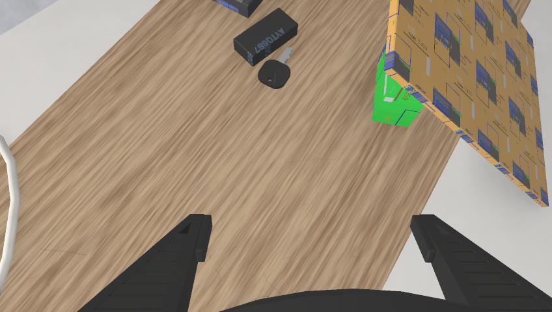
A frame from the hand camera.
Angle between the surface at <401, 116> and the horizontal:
90 deg
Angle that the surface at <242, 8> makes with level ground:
90 deg
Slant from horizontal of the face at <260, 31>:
0 deg
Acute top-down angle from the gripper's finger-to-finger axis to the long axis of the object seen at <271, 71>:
61 deg
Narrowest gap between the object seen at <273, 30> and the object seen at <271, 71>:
5 mm
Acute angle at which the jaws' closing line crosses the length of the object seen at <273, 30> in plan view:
43 deg
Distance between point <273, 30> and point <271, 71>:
37 mm
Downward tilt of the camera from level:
67 deg
